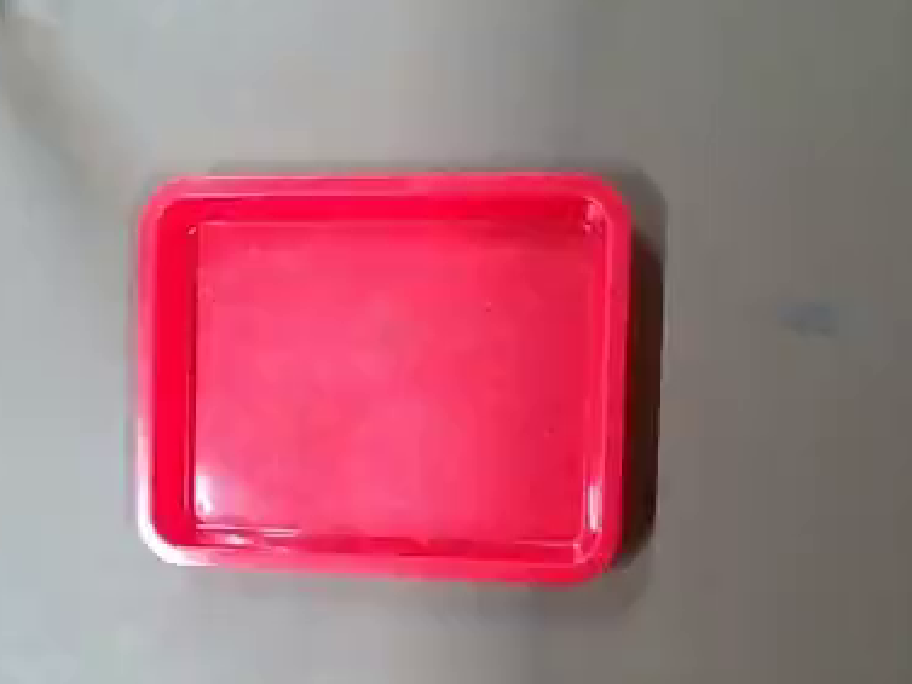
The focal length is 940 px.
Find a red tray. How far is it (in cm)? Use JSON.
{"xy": [385, 356], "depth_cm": 64.6}
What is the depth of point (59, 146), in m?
0.673
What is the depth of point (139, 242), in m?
0.636
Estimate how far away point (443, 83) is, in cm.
63.5
